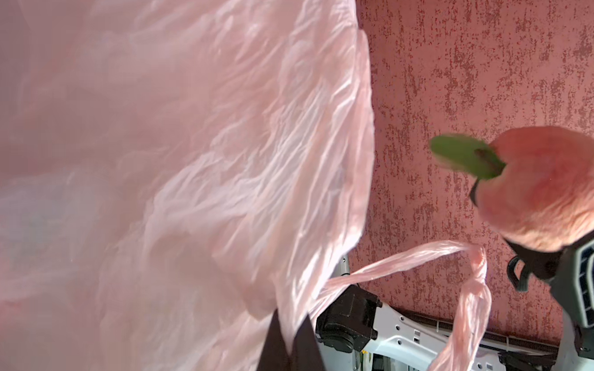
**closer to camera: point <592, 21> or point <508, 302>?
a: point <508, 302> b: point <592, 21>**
b: point <592, 21>

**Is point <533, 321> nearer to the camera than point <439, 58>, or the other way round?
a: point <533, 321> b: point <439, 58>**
b: point <439, 58>

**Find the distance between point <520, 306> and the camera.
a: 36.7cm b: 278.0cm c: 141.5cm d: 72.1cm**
d: 72.1cm

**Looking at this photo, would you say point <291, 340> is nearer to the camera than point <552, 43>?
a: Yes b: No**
a: Yes

